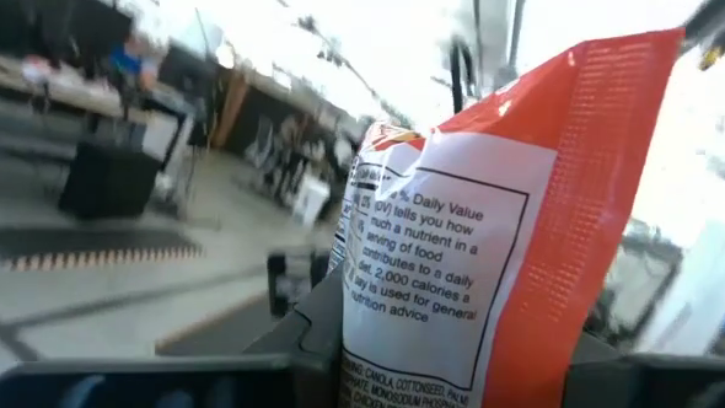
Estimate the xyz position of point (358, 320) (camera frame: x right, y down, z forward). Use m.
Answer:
(-0.001, 0.018, 0.063)

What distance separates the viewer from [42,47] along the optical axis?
10.895 feet

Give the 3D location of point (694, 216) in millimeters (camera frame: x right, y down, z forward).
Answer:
(3888, 150, 4490)

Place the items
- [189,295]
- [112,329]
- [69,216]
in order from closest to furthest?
1. [112,329]
2. [189,295]
3. [69,216]

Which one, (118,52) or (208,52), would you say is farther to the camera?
(208,52)

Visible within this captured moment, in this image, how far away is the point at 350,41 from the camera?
485.5cm

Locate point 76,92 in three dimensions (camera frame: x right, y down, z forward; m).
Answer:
(-2.159, -0.841, 3.058)

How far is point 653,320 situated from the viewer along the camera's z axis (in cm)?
462.1

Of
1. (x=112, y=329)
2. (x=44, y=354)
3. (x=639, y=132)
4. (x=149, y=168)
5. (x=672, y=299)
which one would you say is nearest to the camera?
(x=639, y=132)

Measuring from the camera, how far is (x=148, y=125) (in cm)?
387.0

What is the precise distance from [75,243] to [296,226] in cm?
301.2

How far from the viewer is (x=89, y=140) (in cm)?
313.3

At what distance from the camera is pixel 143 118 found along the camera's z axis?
12.372ft

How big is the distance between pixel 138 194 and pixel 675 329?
5916 mm

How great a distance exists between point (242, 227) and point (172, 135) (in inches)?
49.07

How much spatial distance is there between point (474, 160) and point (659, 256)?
5866mm

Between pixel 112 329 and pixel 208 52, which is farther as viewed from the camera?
pixel 208 52

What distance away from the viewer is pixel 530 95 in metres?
0.059

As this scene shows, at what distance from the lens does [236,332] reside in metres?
2.449

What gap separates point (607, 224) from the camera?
56 millimetres

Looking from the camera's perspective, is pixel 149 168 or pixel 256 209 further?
pixel 256 209

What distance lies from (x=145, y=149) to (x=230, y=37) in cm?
196.6

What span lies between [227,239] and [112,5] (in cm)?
233.3
